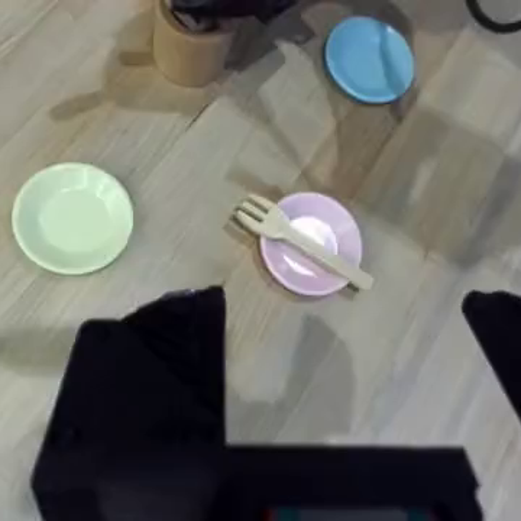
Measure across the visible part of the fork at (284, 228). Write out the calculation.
Actual span ≈ 10.4 cm
Edges: (238, 204), (361, 269)
Span in the image = √((361 - 238)² + (269 - 204)²) = 139 px
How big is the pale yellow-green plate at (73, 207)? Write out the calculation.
Actual span ≈ 7.9 cm
Edges: (12, 219), (132, 219)
Span in the image = 132 - 12 = 120 px
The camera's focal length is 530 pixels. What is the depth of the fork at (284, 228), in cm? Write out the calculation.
Depth = focal length × actual span / span in the image = 530 × 10.4 / 139 = 39.7 cm
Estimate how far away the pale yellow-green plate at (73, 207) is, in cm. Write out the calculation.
Depth = focal length × actual span / span in the image = 530 × 7.9 / 120 = 34.9 cm
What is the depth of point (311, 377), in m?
0.380
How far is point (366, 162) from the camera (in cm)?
42.9
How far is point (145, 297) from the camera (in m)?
0.368
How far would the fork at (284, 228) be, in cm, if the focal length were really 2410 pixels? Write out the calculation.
Depth = focal length × actual span / span in the image = 2410 × 10.4 / 139 = 180.3 cm
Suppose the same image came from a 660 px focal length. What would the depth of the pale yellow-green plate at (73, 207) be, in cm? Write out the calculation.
Depth = focal length × actual span / span in the image = 660 × 7.9 / 120 = 43.5 cm
